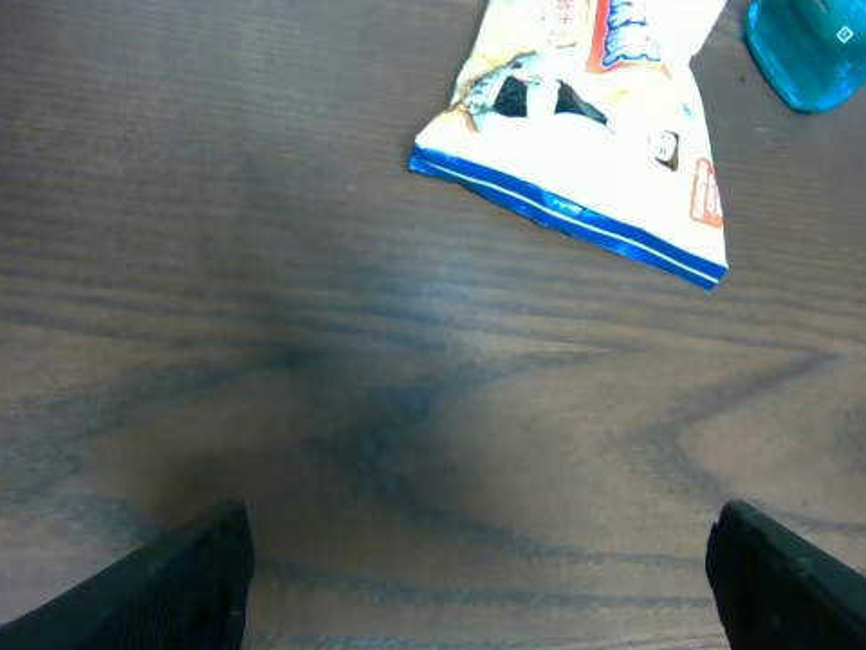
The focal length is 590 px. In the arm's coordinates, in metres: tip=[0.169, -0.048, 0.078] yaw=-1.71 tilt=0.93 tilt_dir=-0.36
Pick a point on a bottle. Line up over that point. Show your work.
Bottle: pixel (816, 38)
Spot straight below the gripper: (385, 565)
Error right in the image ≈ 0.201 m
Error up in the image ≈ 0.255 m
Image right, in the arm's axes = (cos(yaw), sin(yaw)) = (cos(-1.71), sin(-1.71)) = (-0.139, -0.990)
Image up, in the arm's axes = (-sin(yaw), cos(yaw)) = (0.990, -0.139)
Move = error right · image right + error up · image up = 0.201 · (-0.139, -0.990) + 0.255 · (0.990, -0.139) = (0.225, -0.234) m
Goal = tip + move = (0.169, -0.048) + (0.225, -0.234) = (0.394, -0.282) m
Distance to move = √(0.225² + (-0.234)²) = 0.325 m
Already lined up (within 0.02 m)? 0.325 ≥ 0.02, so no
